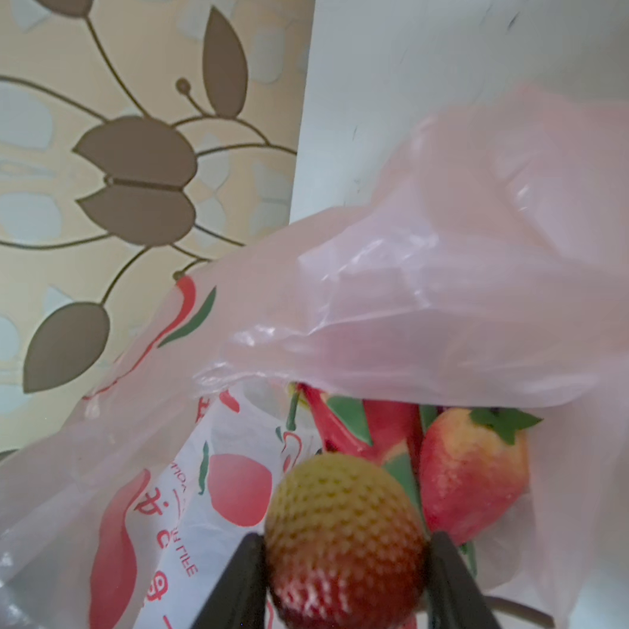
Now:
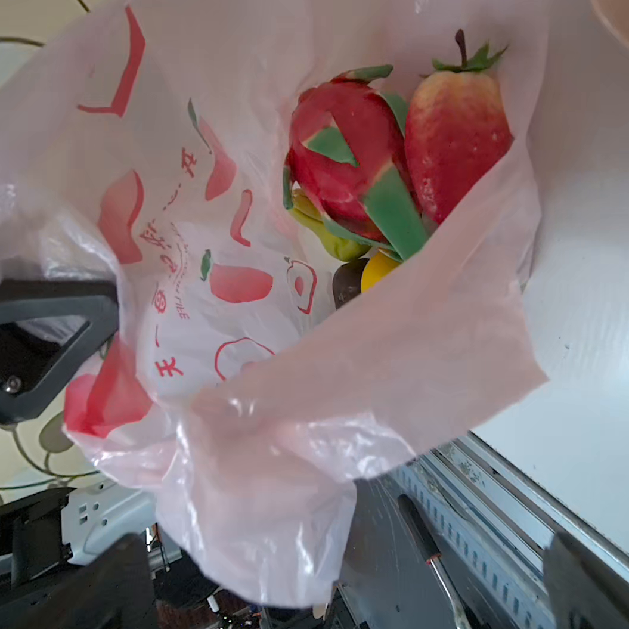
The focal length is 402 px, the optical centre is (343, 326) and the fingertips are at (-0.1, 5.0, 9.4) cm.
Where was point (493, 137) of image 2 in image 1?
[507, 496]
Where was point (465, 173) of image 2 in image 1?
[474, 518]
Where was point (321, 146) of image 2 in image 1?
[340, 408]
